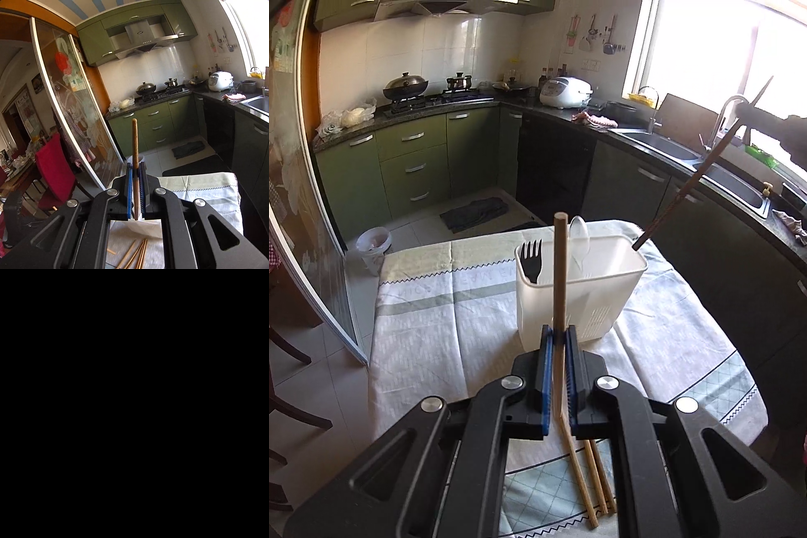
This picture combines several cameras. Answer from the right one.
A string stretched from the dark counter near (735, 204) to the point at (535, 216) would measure 54.2 inches.
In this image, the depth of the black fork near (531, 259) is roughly 11.3 inches.
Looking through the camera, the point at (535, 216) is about 72.5 inches away.
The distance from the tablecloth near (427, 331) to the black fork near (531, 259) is 8.2 inches.
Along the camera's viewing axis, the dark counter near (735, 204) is 26.2 inches out.
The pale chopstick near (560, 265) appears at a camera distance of 4.3 inches.
